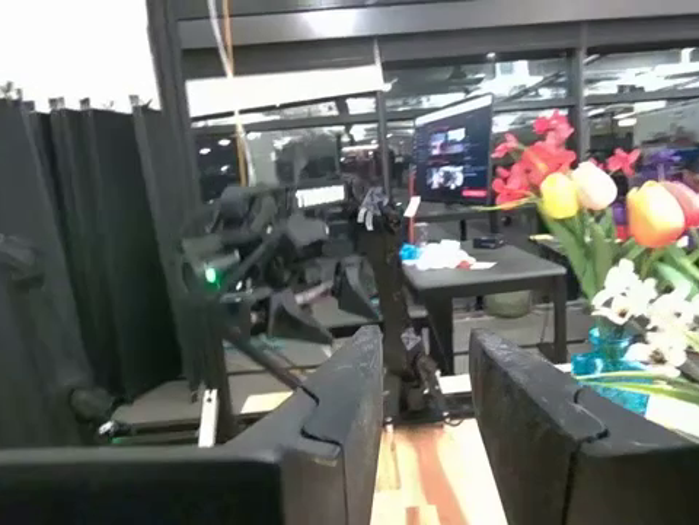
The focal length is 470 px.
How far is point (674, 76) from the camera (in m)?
3.580
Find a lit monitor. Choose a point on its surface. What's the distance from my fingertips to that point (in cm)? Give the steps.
Where the fingertips would meet: pixel (434, 343), depth ≈ 10.9 cm
Lit monitor: pixel (455, 146), depth ≈ 148.3 cm
Forward = object depth - fingertip depth = 148.3 - 10.9 = 137.4 cm
Right of the fingertips ≈ 19.9 cm
Down from the fingertips ≈ -38.5 cm
Straight-line distance = √(forward² + right² + down²) = √(137.4² + 19.9² + (-38.5)²) = 144.1 cm
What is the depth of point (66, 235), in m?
2.312
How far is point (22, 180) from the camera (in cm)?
211.5
